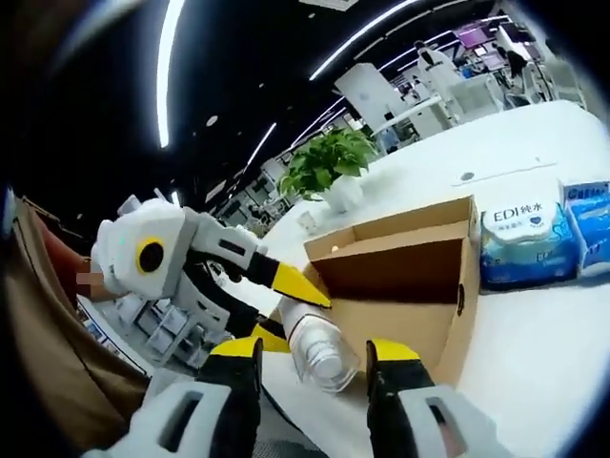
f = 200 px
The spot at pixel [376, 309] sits 30 cm from the camera.
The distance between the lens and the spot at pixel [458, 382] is 13 cm.
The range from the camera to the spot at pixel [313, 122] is 515 cm.
